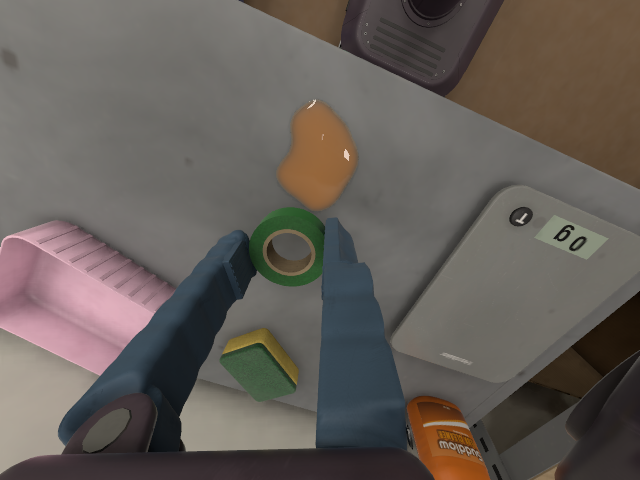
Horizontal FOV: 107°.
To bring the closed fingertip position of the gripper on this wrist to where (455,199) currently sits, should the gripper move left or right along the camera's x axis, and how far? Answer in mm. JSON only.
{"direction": "right", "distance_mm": 122}

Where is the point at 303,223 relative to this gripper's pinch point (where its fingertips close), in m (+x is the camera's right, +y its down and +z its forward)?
(-0.018, -0.011, -0.022)

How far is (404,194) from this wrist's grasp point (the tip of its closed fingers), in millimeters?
92

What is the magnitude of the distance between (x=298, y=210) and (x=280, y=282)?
0.061m

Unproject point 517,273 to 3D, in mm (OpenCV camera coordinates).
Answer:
(196, 33, 237)

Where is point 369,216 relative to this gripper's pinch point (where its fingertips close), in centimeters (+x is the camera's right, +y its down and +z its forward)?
(4.3, -2.2, 4.5)

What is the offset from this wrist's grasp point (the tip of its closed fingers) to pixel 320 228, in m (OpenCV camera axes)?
(-0.006, -0.008, -0.016)

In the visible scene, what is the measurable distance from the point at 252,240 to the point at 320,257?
2.09 inches

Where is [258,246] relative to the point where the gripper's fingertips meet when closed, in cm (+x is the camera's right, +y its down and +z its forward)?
(-5.3, 0.6, -1.2)

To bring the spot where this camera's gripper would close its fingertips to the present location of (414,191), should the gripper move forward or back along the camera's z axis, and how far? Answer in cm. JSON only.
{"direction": "forward", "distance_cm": 3.1}

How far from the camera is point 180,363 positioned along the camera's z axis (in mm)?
101

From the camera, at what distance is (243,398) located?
0.379m

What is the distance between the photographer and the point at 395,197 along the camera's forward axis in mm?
229

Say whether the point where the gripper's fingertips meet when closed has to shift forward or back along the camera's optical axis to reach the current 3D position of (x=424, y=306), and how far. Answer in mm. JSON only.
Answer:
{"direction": "forward", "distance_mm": 67}

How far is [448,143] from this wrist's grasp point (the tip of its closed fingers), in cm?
13.4

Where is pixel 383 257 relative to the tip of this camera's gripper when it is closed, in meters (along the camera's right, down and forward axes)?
(0.062, 0.020, 0.064)

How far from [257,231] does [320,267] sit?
55 millimetres

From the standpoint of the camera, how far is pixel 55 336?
29.7 cm

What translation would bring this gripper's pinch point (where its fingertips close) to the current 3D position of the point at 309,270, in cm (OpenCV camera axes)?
(-1.5, 2.5, -0.5)

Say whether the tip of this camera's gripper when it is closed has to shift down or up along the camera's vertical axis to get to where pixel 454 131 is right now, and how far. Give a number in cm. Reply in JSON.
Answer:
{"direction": "up", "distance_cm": 9.1}
